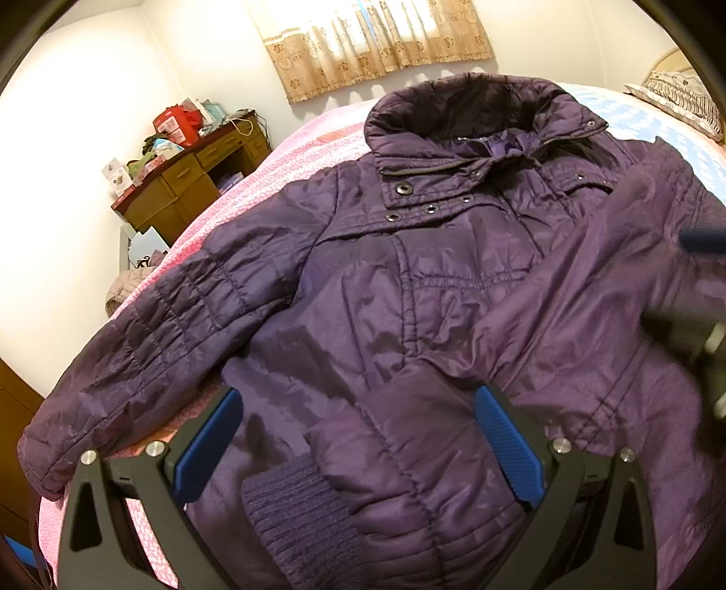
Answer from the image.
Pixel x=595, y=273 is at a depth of 9.8 cm.
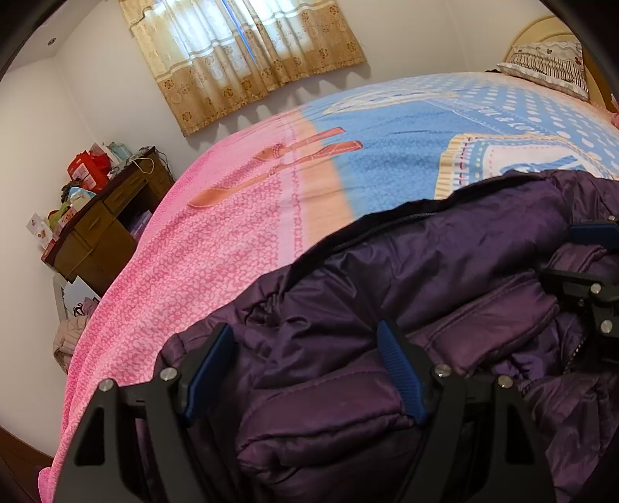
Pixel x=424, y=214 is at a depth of 15.3 cm.
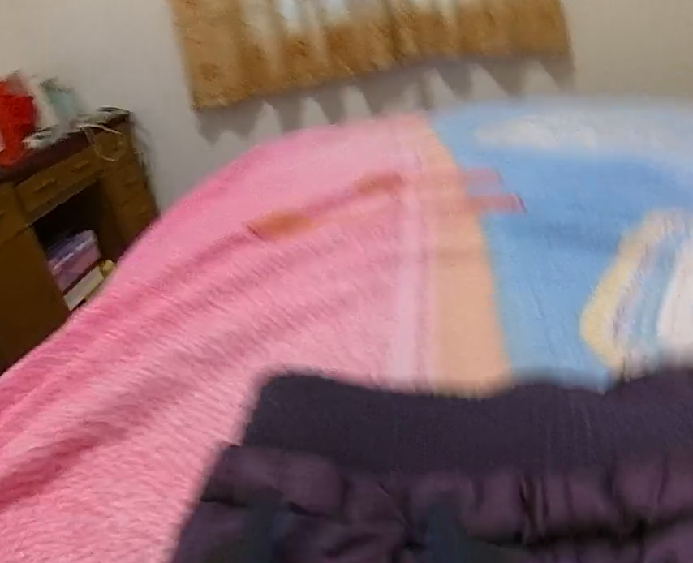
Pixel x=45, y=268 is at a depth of 141.2 cm.
